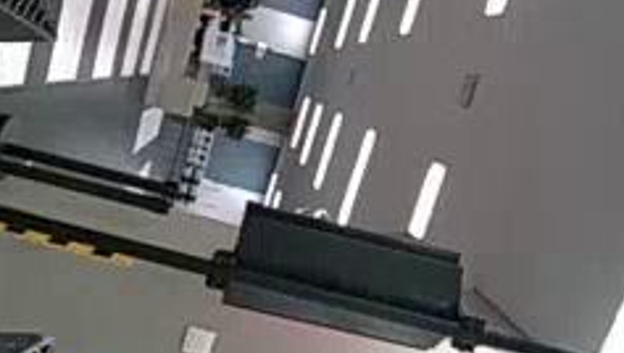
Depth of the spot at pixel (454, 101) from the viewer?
The spot at pixel (454, 101) sits about 177.0in away.
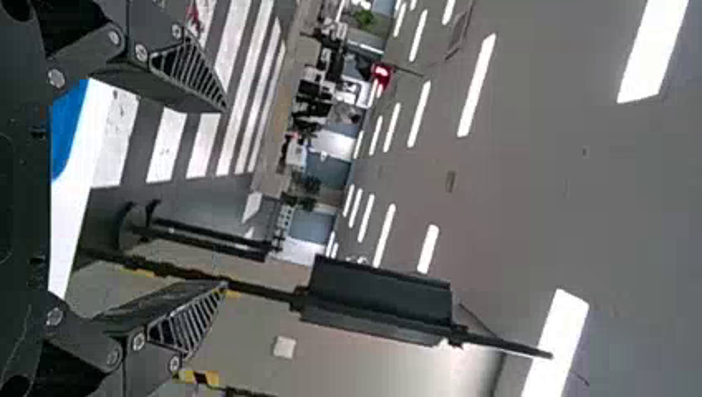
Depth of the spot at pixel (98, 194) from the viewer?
The spot at pixel (98, 194) sits about 71.3in away.
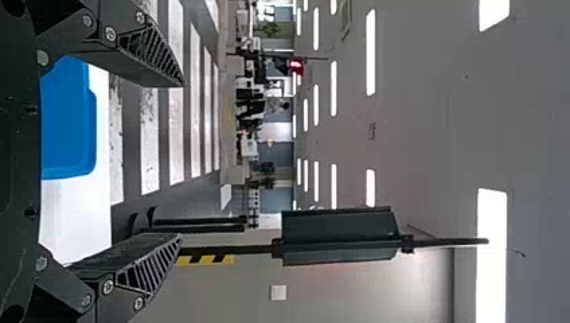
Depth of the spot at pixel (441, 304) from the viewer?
The spot at pixel (441, 304) sits about 97.0in away.
